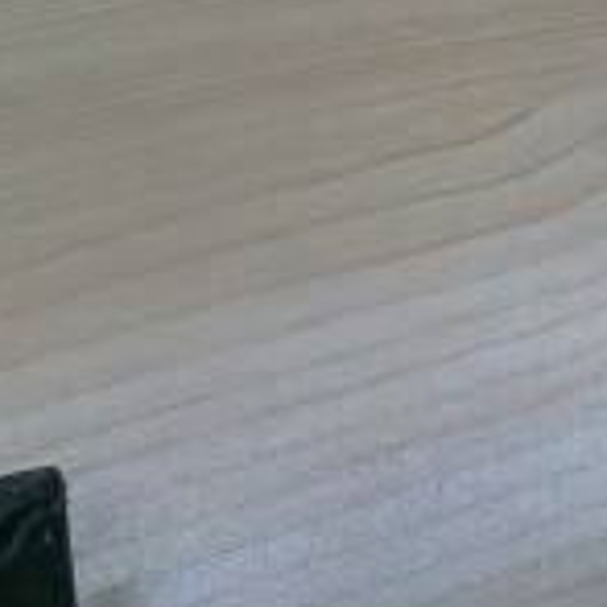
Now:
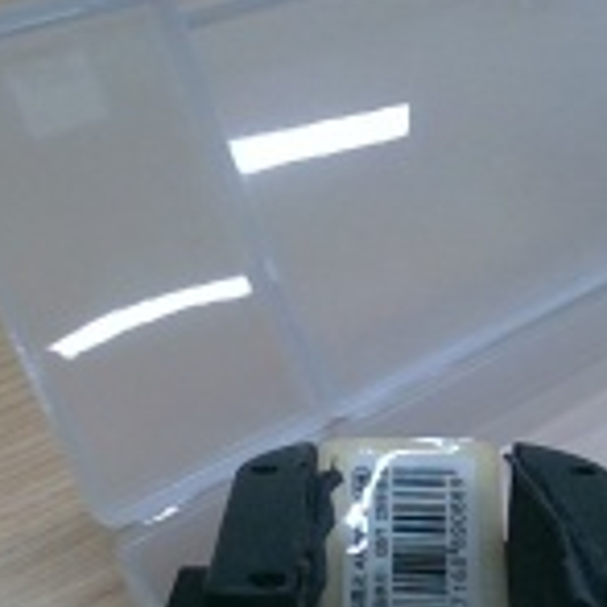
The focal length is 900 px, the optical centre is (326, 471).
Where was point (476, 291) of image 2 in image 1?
out of view
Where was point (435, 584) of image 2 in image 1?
out of view
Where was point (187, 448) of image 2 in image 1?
out of view
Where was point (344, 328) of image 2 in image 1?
out of view
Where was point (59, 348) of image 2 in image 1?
out of view
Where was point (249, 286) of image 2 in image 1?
out of view
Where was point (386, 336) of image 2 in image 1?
out of view
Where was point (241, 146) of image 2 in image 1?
out of view
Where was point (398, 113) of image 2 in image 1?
out of view
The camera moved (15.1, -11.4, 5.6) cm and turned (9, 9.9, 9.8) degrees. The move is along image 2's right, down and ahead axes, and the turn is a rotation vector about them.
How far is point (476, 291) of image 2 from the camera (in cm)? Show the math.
In image 1: out of view, so can't triangulate
Depth ~ 16.5 cm
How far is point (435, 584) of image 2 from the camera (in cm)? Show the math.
In image 1: out of view, so can't triangulate
Depth ~ 9.8 cm
